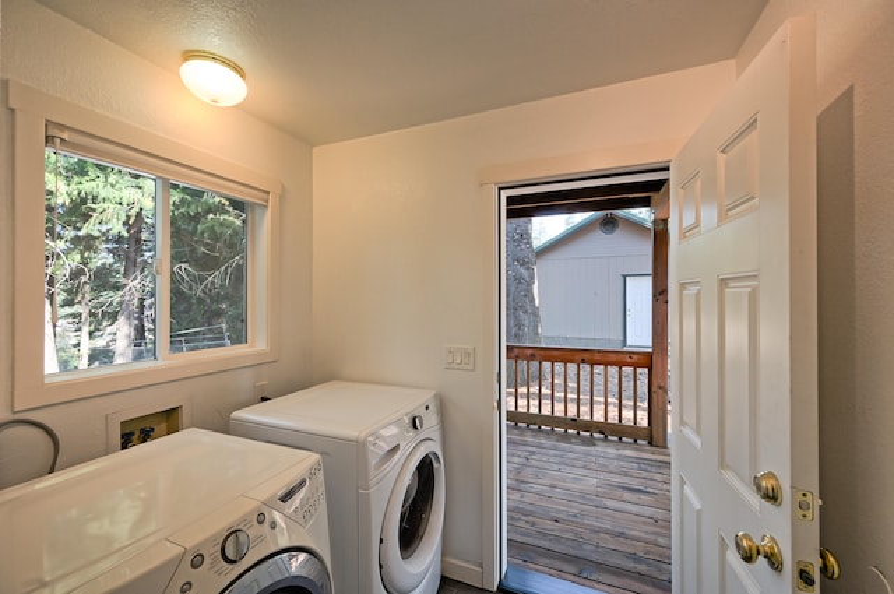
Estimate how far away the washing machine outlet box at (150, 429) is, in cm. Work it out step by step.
Edges: (106, 434), (185, 411)
Physical size: about 32.3 cm
Size in the image = sqrt((185 - 106)^2 + (434 - 411)^2) = 82 px
Focal length: about 360 px
Distance = focal length * physical size / size in the image = 360 * 32.3 / 82 = 141.8 cm
